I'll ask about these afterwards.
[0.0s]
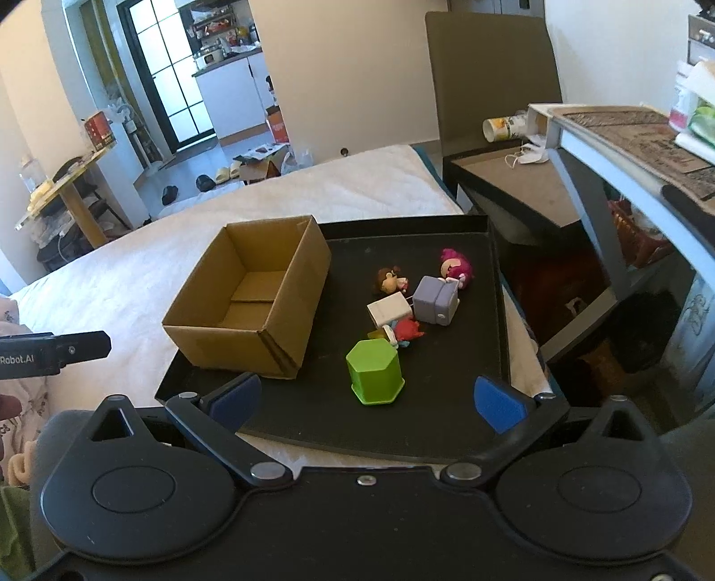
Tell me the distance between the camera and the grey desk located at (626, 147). 199 millimetres
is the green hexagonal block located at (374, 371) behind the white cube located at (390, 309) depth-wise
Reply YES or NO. NO
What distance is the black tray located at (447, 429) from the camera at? 307 millimetres
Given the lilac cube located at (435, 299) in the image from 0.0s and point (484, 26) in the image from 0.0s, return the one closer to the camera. The lilac cube located at (435, 299) in the image from 0.0s
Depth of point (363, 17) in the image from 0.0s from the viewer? 1159 millimetres
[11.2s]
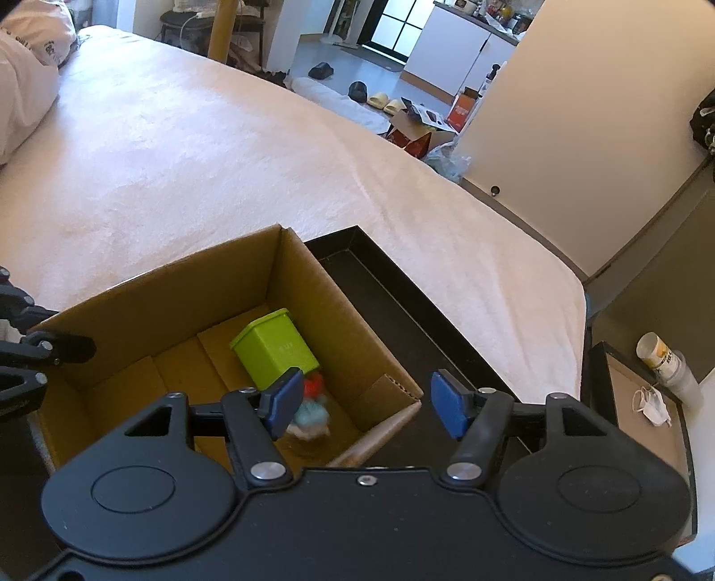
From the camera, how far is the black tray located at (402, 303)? 348 millimetres
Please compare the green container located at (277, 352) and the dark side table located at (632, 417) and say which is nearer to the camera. The green container
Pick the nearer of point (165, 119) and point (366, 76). Point (165, 119)
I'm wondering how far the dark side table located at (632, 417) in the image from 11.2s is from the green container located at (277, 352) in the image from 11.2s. 585 millimetres
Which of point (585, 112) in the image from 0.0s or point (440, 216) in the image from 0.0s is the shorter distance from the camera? Point (585, 112) in the image from 0.0s
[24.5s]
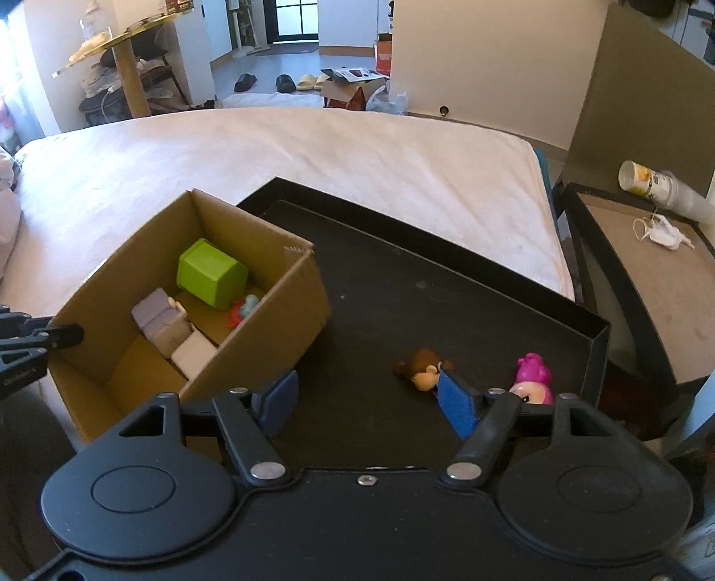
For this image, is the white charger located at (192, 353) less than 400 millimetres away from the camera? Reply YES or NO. YES
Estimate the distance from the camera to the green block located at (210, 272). 261 millimetres
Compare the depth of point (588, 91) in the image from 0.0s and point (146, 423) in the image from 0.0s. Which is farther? Point (588, 91) in the image from 0.0s
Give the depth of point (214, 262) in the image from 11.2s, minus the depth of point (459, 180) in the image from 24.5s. -221 millimetres
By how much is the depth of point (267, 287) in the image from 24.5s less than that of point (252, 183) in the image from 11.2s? 100 millimetres
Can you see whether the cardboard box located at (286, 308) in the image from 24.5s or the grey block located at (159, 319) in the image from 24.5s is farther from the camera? The grey block
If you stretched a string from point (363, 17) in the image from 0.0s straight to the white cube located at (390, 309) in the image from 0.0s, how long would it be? 1522 millimetres
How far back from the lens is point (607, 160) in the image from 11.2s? 1045 millimetres
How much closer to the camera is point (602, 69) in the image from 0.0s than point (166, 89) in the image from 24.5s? 793 millimetres
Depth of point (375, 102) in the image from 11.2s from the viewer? 1727 millimetres
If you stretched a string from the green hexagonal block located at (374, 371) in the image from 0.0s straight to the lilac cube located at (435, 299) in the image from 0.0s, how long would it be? 116 millimetres
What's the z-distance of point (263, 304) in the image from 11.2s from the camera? 281 millimetres
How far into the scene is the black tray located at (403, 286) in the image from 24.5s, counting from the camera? 324 millimetres
